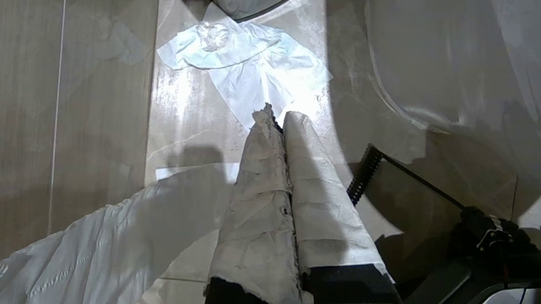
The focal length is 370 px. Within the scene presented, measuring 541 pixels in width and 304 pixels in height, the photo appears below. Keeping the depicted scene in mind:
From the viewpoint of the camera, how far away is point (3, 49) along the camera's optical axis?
22.7 cm

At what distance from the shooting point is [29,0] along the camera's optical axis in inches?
9.78

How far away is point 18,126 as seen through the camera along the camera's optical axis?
25.0cm

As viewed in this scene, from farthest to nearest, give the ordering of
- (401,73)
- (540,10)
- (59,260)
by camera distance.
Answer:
(401,73) > (540,10) > (59,260)

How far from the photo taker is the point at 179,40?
1.823 feet

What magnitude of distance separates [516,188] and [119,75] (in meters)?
0.622

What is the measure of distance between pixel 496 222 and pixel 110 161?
46.8cm

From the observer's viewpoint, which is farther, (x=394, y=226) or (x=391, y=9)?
(x=394, y=226)

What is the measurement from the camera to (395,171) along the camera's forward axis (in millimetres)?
585

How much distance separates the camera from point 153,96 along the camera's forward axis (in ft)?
1.841

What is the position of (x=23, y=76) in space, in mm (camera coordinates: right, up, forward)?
(-177, 55, 251)

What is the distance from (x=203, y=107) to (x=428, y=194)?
1.229 feet

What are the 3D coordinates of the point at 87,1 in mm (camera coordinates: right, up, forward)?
(-174, 143, 335)

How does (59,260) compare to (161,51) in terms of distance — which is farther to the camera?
(161,51)

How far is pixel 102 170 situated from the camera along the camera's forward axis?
1.348 feet

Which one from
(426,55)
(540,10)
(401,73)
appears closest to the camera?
(540,10)

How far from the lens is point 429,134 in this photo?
597 mm

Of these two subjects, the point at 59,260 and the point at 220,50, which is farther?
the point at 220,50

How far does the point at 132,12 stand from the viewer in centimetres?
45.7

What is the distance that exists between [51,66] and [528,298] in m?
0.466

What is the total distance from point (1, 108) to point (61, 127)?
0.081 m

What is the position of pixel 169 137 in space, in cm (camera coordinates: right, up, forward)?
(-15.8, 2.3, 56.6)

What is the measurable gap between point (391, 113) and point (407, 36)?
135 millimetres
